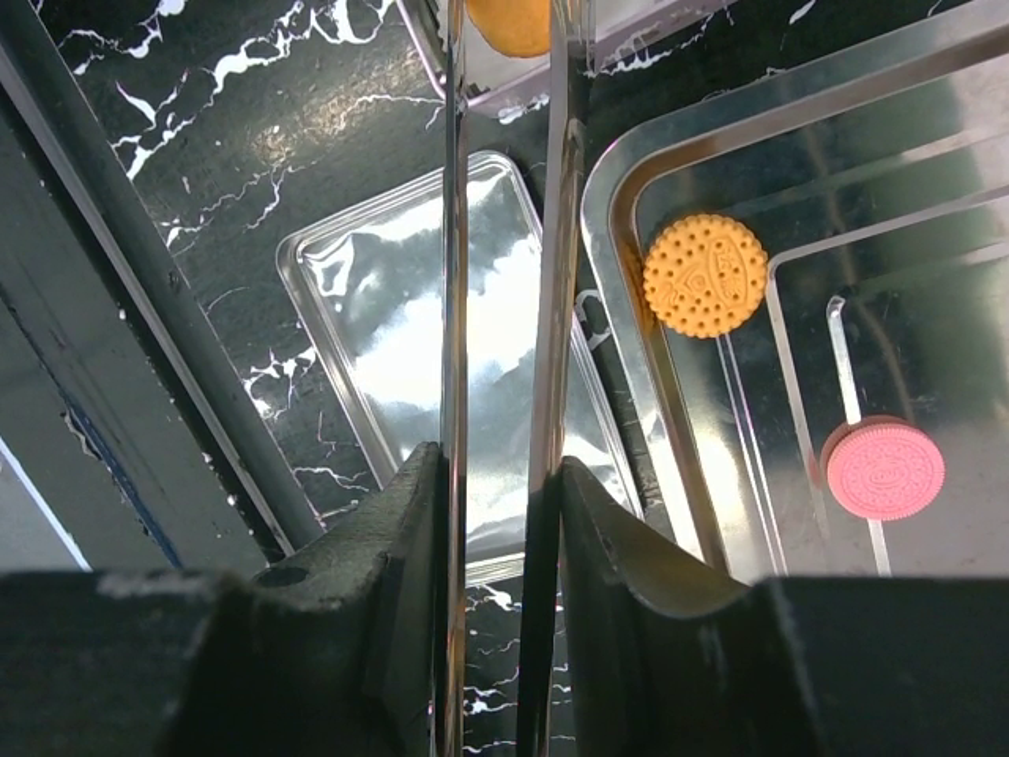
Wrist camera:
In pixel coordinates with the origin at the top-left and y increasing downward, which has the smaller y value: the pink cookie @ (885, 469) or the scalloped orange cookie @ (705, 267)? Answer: The scalloped orange cookie.
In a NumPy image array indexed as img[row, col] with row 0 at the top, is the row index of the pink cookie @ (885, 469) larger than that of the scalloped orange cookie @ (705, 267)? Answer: Yes.
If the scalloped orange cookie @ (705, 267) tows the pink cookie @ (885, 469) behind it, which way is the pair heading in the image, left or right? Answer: Left.
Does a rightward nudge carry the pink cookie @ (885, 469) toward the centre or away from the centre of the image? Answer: Away from the centre.
